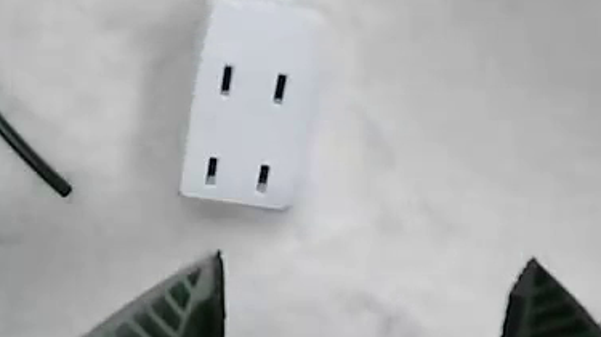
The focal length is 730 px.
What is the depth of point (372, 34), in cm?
16.4
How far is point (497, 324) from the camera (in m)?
0.199
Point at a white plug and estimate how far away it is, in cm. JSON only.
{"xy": [258, 74], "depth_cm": 16.1}
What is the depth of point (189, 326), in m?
0.110
